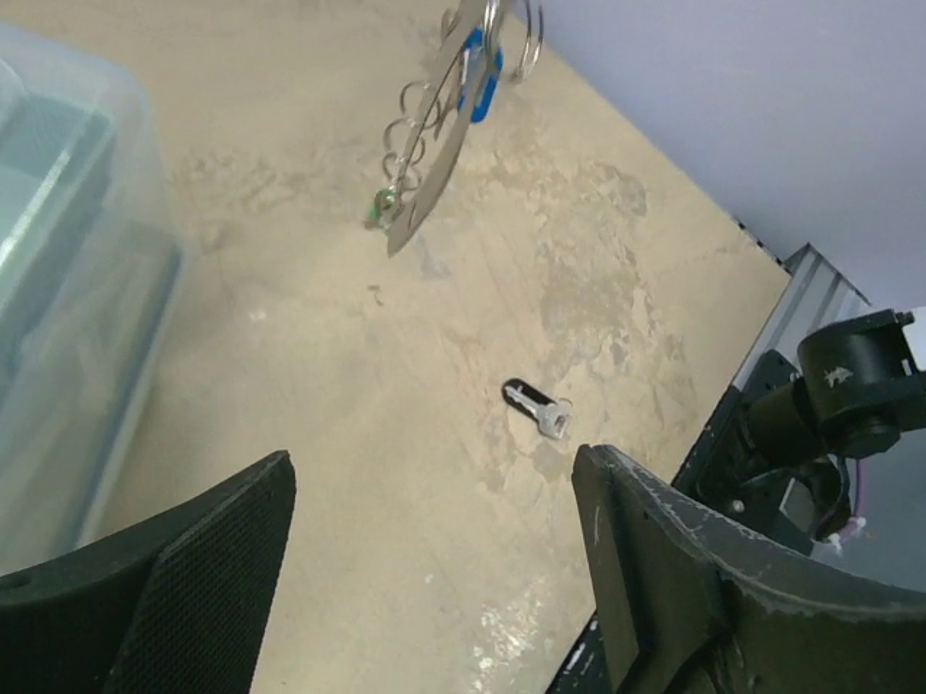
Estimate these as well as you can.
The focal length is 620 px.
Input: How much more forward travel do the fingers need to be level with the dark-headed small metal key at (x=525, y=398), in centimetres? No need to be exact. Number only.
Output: 20
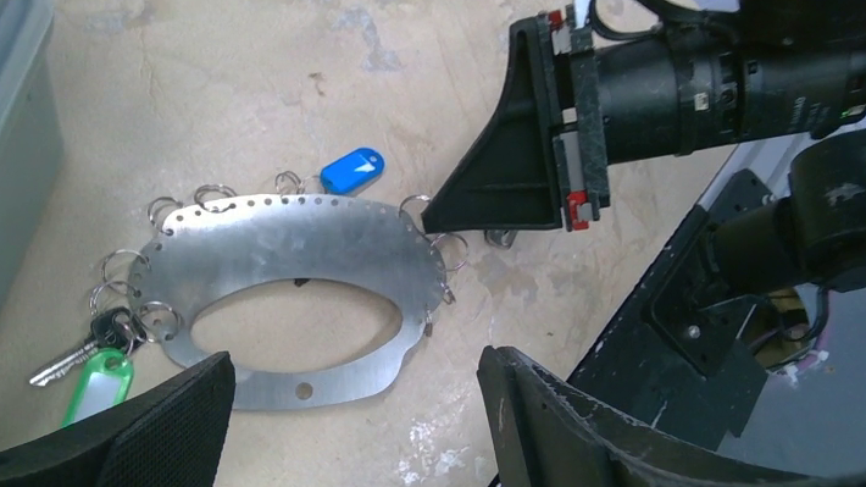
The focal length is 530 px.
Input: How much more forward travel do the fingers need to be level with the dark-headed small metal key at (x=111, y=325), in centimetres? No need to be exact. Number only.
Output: 7
